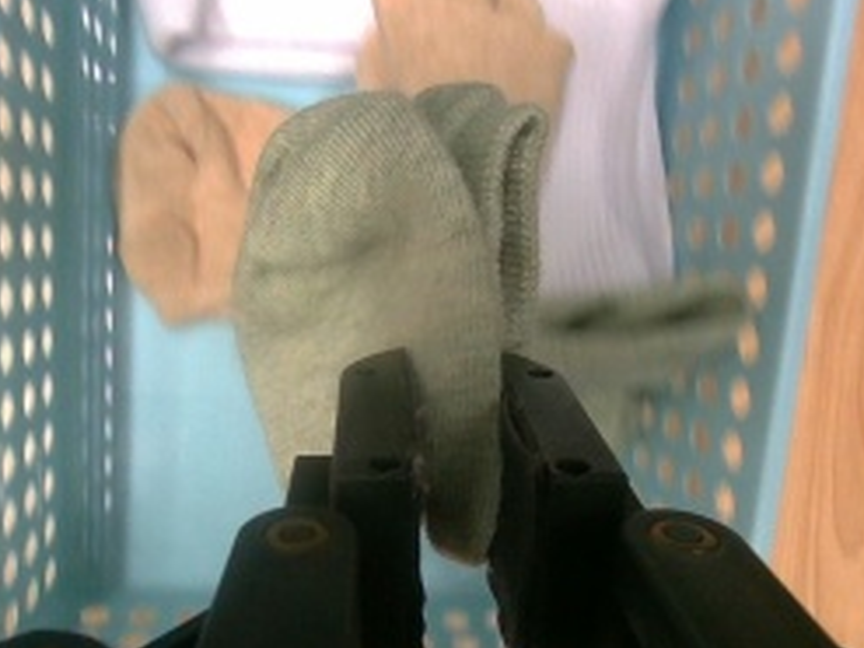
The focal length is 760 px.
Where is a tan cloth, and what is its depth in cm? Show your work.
Location: (197, 131)
Edge pixels: (151, 302), (213, 94)
Span in pixels = sqrt((213 - 151)^2 + (302 - 94)^2) = 217 px
Physical span: about 6.8 cm
Depth = focal length * physical span / span in pixels = 760 * 6.8 / 217 = 23.8 cm
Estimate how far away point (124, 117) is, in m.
0.239
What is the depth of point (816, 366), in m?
0.286
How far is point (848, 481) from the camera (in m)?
0.297
